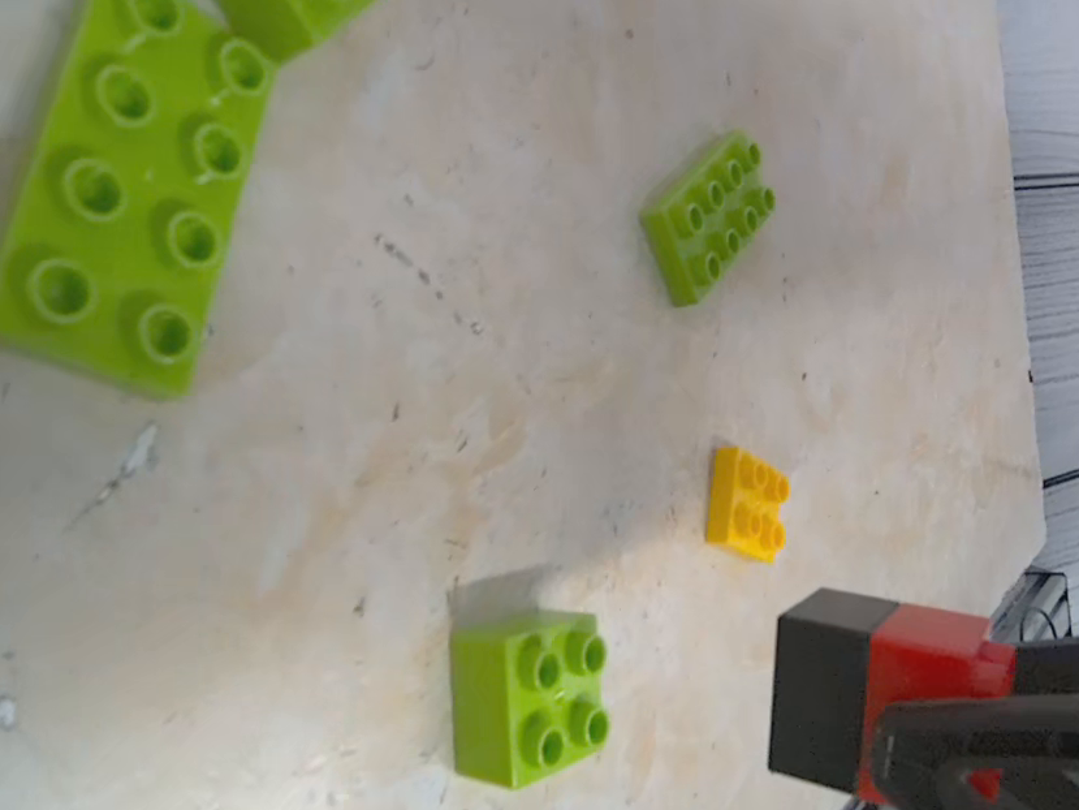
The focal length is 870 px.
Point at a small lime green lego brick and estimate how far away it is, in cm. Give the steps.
Pixel: (525, 663)
Endpoints: (453, 702), (600, 697)
Apparent span = √((600 - 453)² + (702 - 697)²) = 147 px
Actual span ≈ 3.5 cm
Depth = focal length × actual span / apparent span = 870 × 3.5 / 147 = 20.7 cm
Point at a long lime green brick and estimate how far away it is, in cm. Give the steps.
Pixel: (108, 261)
Endpoints: (74, 368), (202, 14)
Apparent span = √((202 - 74)² + (368 - 14)²) = 376 px
Actual span ≈ 6.3 cm
Depth = focal length × actual span / apparent span = 870 × 6.3 / 376 = 14.6 cm
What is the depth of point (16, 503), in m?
0.135
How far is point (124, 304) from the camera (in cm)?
14.0
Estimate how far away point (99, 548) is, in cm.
14.4
